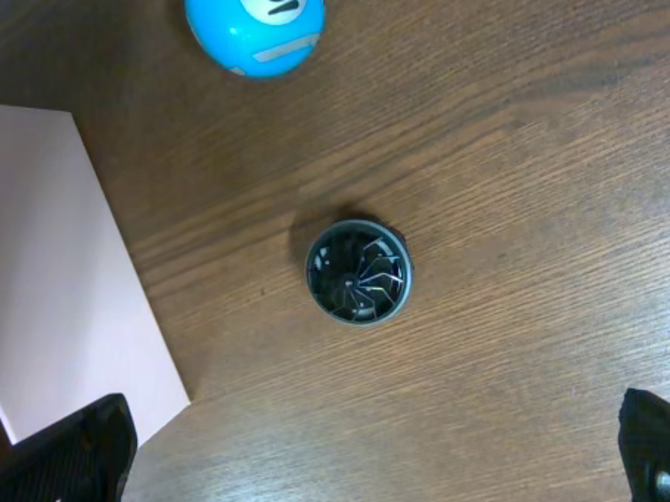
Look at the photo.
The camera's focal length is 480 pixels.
Which is horizontally closer to the right edge of the image, the black round wheel at column 359, row 267 or the blue ball at column 257, row 18?
the black round wheel
Suppose the blue ball at column 257, row 18 and the black round wheel at column 359, row 267 trade spots. Would the blue ball at column 257, row 18 then be the one farther right in the image?
yes
